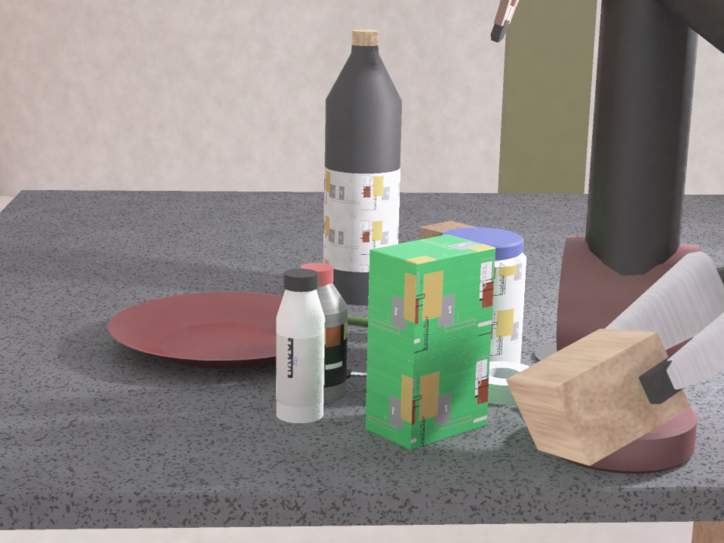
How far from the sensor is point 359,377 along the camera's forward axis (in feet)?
4.021

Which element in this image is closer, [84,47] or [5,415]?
[5,415]

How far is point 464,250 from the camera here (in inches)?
41.65

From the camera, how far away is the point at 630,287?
3.267ft

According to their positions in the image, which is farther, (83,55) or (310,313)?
(83,55)

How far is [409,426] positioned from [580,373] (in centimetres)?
56.3

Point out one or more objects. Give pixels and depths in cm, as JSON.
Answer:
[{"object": "bottle", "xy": [300, 349], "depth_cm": 109.0}, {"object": "block", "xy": [593, 395], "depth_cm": 49.7}]

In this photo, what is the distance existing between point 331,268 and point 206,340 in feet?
0.738

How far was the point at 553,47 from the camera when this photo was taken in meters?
2.685

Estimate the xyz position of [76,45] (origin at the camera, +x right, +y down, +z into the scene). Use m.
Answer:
(-1.190, -0.942, 5.253)

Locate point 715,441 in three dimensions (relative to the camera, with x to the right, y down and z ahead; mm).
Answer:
(305, 147, 1087)

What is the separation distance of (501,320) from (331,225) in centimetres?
30.9

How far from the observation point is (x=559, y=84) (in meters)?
2.707

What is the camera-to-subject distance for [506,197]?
208.5cm

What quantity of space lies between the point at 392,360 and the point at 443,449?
86 millimetres

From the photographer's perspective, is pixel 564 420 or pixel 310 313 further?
pixel 310 313

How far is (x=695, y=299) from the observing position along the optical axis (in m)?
0.599

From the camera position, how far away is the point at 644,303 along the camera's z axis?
23.10 inches
